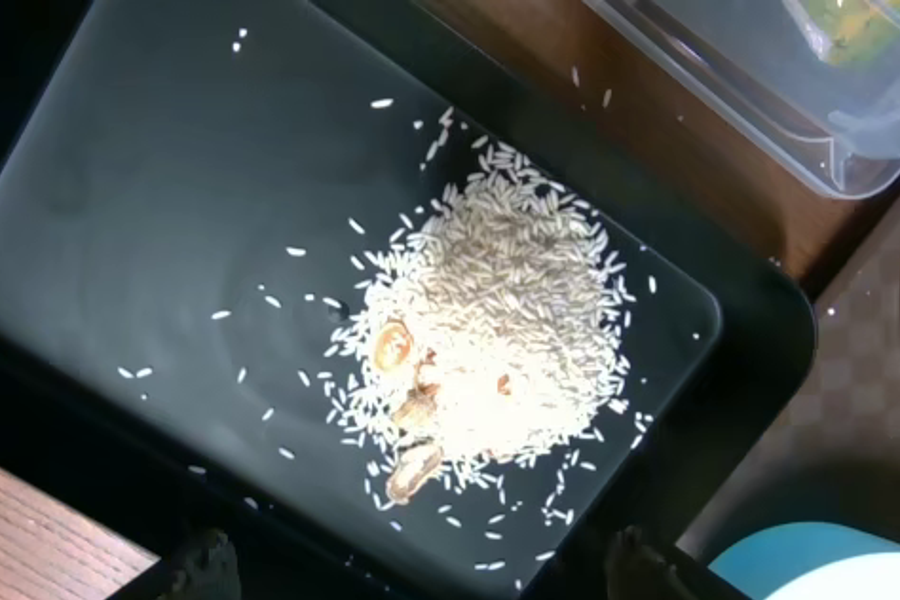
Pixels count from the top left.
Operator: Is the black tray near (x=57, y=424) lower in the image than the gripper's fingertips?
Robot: No.
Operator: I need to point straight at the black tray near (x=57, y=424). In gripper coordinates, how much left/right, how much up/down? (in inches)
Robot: The alignment correction needed for the black tray near (x=57, y=424) in the gripper frame is 5.1 in left and 2.0 in down.
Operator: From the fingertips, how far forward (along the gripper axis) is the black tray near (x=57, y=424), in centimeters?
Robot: 11.5 cm or so.
